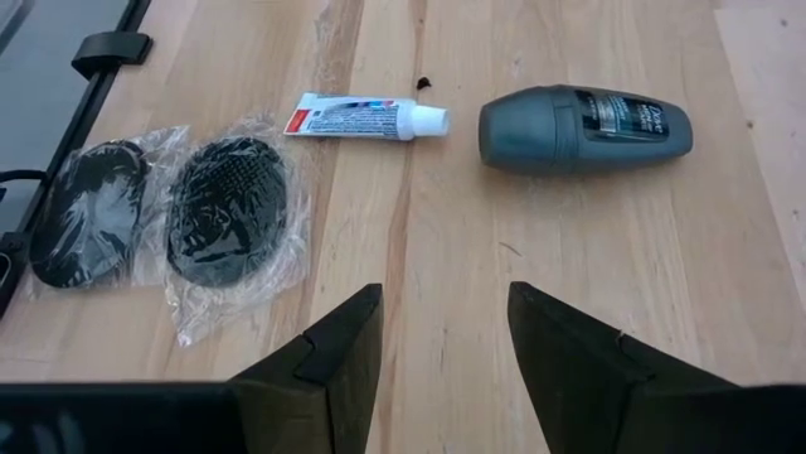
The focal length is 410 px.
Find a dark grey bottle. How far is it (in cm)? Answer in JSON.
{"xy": [561, 130], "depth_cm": 19.6}
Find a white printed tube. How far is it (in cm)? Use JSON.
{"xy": [329, 115], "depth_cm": 25.3}
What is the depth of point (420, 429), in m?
0.18
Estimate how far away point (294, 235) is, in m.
0.23
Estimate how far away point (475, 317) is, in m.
0.20
